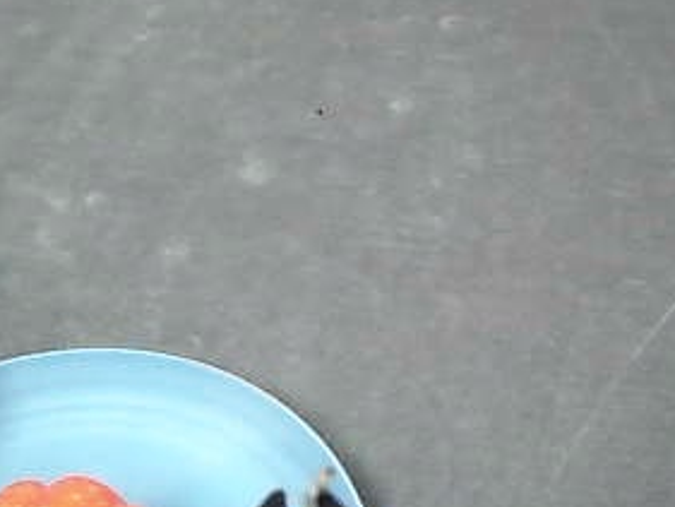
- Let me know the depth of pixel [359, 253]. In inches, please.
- ~18.1 in
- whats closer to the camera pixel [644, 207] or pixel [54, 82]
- pixel [644, 207]
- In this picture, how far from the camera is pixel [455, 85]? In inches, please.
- ~21.7 in
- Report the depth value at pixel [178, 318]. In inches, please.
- ~17.0 in
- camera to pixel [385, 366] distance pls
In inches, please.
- ~16.3 in
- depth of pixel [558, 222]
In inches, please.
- ~18.6 in
